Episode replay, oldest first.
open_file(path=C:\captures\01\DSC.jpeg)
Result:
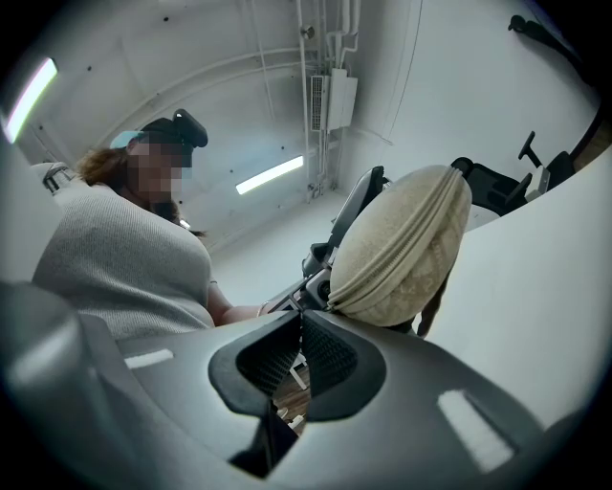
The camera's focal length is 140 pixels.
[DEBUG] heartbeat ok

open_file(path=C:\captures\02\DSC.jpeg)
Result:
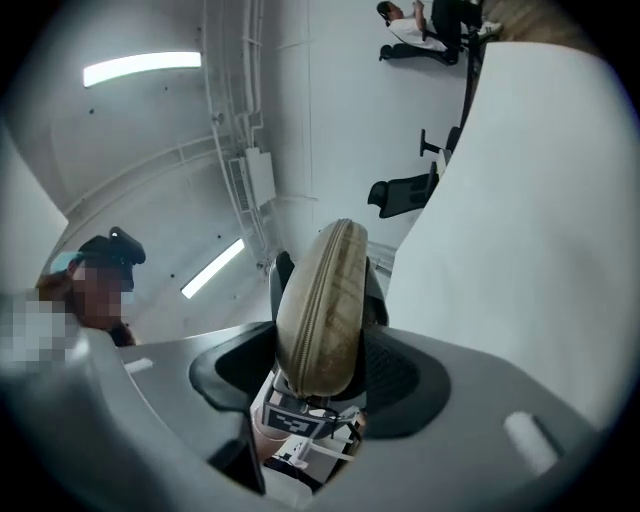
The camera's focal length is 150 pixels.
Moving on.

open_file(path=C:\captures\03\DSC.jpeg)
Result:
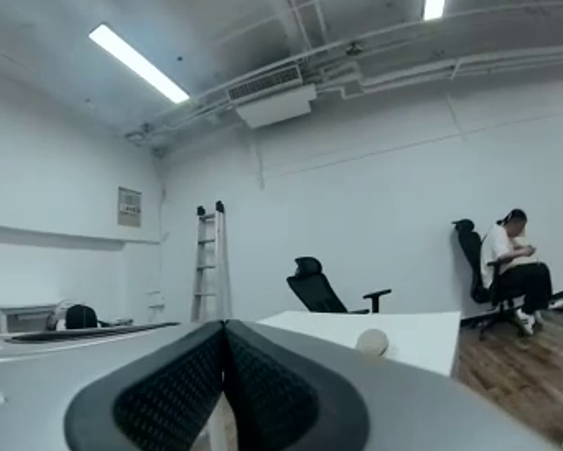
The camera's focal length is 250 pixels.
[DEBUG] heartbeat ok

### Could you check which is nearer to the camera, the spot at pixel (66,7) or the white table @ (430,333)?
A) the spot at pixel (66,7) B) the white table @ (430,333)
B

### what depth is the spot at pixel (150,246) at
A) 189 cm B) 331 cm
B

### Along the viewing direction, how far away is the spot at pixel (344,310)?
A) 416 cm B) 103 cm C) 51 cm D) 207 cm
D

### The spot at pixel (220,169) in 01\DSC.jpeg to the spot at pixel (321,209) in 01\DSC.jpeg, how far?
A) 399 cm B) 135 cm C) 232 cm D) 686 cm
C

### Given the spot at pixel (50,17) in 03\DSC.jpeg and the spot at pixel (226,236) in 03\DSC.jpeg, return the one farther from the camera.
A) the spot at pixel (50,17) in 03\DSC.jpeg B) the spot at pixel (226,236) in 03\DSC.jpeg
B

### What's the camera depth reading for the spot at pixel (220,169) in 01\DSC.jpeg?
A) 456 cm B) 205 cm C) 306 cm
B

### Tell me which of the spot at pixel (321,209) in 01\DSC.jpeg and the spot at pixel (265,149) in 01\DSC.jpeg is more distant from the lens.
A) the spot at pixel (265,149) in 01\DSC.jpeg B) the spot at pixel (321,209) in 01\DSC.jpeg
B

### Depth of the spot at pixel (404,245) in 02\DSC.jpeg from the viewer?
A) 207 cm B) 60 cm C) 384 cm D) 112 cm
B

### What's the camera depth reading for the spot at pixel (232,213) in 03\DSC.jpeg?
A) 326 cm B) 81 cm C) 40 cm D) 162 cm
A

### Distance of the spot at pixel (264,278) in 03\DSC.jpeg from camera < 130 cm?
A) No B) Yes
A

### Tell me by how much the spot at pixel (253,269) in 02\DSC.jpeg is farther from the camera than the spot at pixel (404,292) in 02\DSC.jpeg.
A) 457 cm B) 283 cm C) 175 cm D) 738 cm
B

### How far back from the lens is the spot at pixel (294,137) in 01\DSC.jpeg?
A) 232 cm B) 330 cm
A

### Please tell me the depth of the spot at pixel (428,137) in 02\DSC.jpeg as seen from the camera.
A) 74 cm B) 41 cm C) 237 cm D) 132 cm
D

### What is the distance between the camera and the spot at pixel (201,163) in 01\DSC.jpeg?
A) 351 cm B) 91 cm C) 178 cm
C

